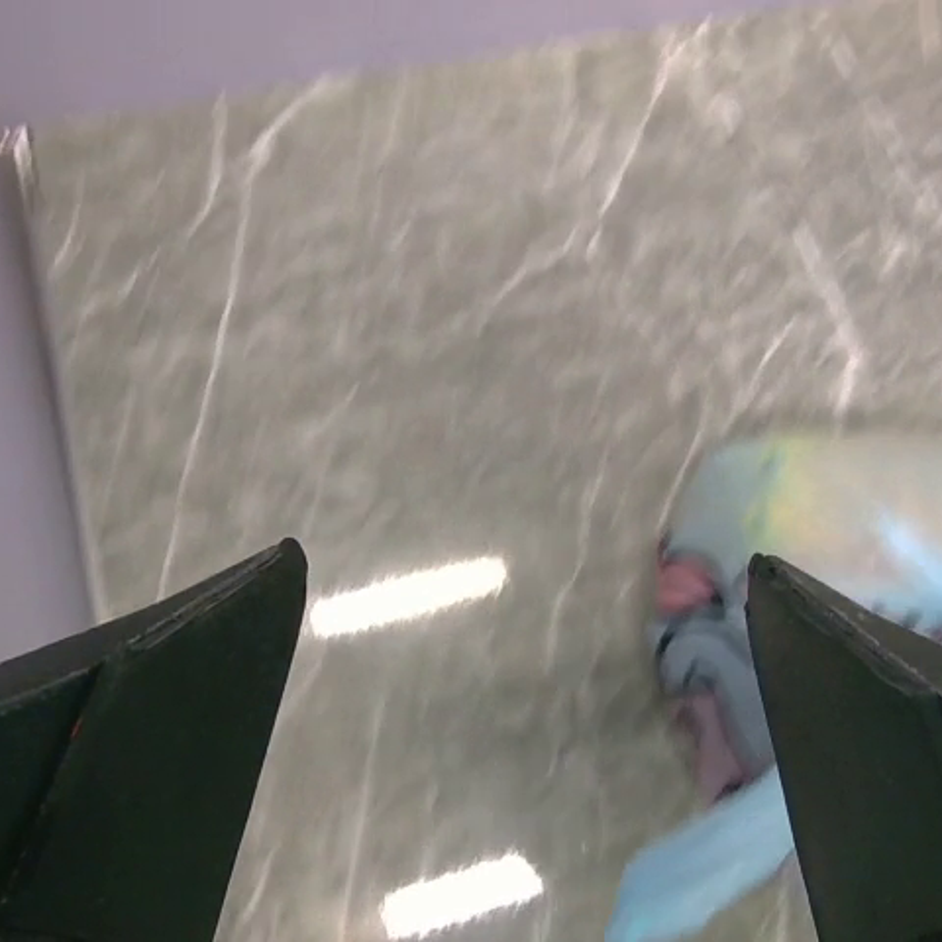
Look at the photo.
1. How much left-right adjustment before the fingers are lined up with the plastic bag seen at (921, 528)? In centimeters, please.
16.3 cm to the right to line up with the plastic bag seen at (921, 528).
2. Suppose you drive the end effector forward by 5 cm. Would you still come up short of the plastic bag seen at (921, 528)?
Yes
